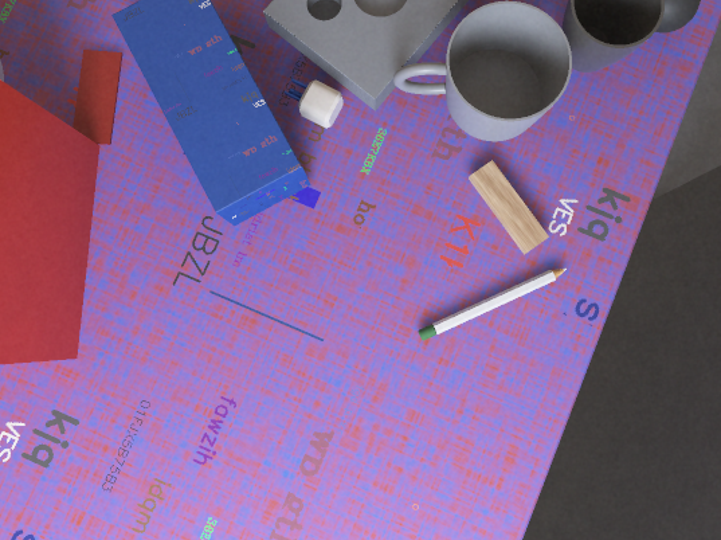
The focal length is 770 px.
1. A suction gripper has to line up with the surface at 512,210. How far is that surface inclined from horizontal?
approx. 0°
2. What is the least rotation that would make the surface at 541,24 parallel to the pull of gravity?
approx. 3°
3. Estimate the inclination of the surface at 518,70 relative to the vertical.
approx. 90°
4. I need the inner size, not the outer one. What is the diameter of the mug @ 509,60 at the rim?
approx. 4 inches
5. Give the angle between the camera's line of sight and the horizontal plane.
approx. 85°
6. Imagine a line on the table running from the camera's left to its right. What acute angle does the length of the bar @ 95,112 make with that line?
approx. 85°
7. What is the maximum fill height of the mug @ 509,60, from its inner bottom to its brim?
approx. 3 inches
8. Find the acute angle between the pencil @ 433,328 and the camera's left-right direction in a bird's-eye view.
approx. 24°
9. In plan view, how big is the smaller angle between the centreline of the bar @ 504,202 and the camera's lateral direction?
approx. 55°
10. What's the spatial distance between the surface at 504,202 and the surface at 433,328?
approx. 5 inches
